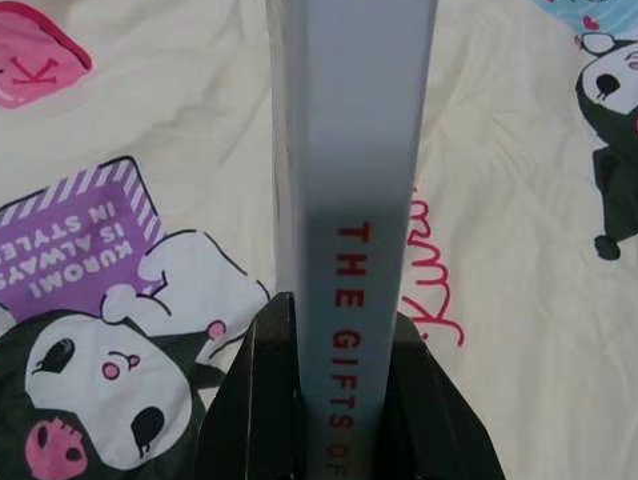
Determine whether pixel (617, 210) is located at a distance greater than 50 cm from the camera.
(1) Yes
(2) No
(2) No

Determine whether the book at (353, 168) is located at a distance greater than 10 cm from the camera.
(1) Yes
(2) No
(2) No

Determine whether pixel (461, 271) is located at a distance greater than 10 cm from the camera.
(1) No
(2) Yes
(2) Yes

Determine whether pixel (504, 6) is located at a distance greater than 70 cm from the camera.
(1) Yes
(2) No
(2) No

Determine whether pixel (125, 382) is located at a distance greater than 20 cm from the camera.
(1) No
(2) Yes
(2) Yes

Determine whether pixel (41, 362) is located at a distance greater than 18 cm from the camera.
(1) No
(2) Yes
(2) Yes

